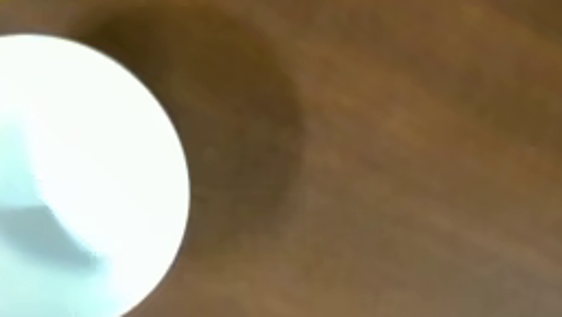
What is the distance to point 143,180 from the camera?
1.075 ft

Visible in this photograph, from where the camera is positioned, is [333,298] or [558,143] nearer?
[558,143]

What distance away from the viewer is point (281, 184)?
0.327 m

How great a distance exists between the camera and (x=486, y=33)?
1.012ft

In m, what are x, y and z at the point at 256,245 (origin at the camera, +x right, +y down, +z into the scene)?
(-0.010, 0.040, 0.332)

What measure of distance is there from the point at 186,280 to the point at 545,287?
0.547 feet

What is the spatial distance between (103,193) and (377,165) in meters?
0.123

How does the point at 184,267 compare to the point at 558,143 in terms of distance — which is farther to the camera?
the point at 184,267

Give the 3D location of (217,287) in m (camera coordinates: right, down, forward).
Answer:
(-0.028, 0.059, 0.337)

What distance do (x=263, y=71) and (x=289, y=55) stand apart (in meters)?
0.014

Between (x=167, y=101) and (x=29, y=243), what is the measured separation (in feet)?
0.288

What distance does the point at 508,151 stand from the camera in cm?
31.6

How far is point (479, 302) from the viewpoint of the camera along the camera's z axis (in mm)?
328

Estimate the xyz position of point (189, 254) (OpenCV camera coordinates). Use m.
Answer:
(-0.041, 0.044, 0.336)

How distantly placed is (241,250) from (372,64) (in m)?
0.104

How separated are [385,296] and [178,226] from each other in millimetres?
104

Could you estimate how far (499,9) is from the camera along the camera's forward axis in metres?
0.306

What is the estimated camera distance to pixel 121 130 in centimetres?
32.5

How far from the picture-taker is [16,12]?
1.068 ft

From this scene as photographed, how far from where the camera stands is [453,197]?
0.321 m
